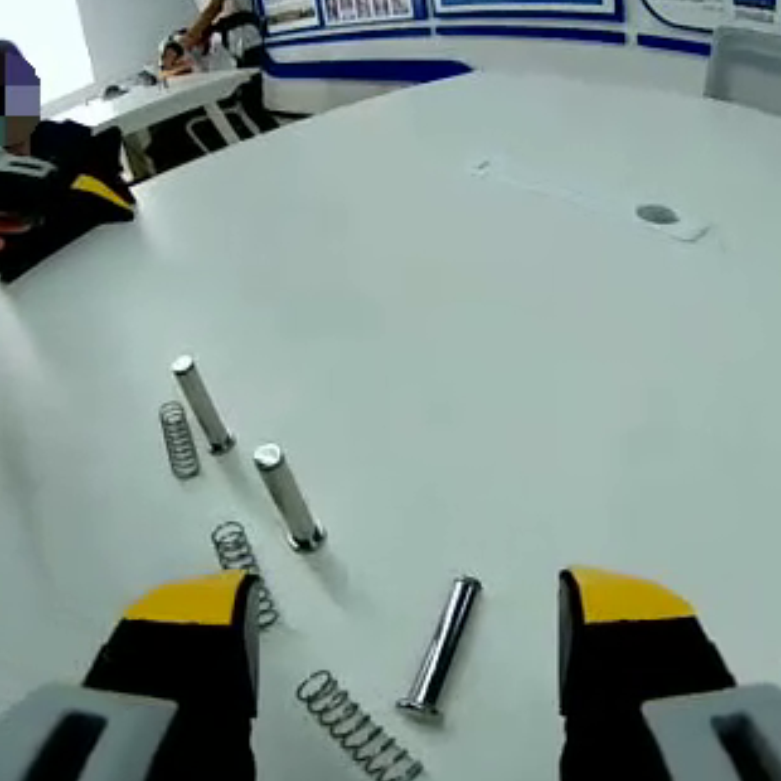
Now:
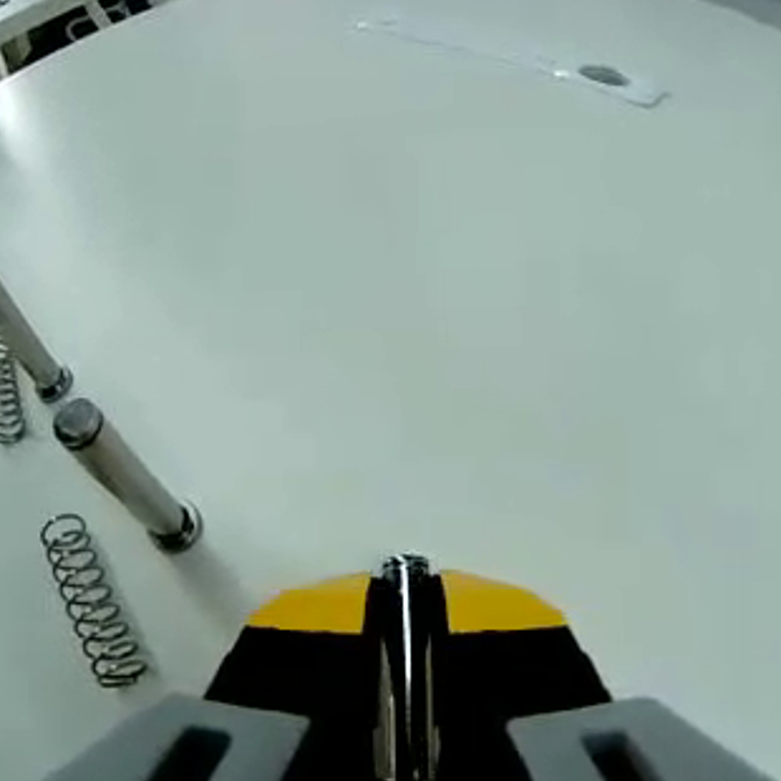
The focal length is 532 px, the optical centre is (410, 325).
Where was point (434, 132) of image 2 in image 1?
[511, 273]
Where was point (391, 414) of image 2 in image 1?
[459, 478]
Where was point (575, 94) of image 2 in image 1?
[629, 234]
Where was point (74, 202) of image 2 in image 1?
[229, 311]
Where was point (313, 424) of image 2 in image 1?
[407, 481]
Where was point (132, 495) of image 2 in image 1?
[289, 510]
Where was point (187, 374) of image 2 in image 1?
[323, 444]
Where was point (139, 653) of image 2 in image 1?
[274, 613]
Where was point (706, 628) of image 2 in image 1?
hidden
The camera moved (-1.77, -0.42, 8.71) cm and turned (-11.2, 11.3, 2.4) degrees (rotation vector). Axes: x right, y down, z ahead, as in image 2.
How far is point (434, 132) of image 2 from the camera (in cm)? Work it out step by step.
Match in image 1: (511, 273)
Lens distortion: too large to triangulate
Depth by eye ≈ 28.3 cm
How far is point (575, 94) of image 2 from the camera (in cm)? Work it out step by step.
Match in image 1: (629, 234)
Lens distortion: too large to triangulate
Depth by eye ≈ 32.4 cm
